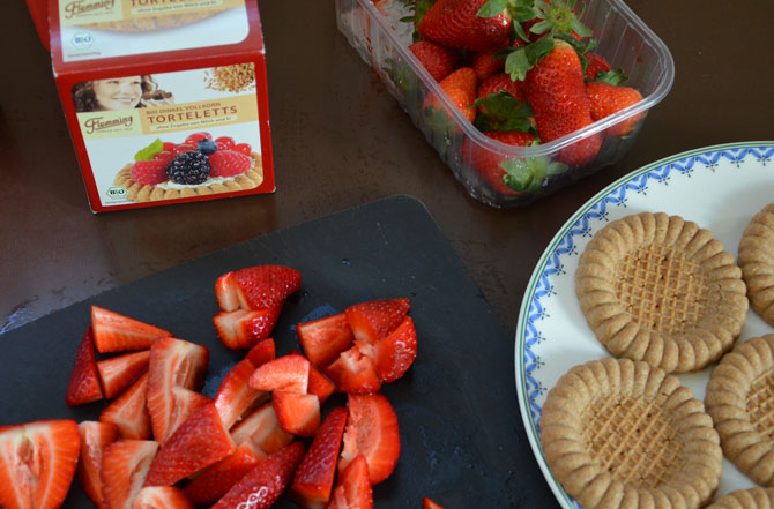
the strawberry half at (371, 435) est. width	2.2 cm.
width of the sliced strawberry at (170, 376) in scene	2.2 cm.
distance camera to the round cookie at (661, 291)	54.2 cm.
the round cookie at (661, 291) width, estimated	7.5 cm.
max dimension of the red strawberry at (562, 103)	5.7 cm.
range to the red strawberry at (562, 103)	57.1 cm.
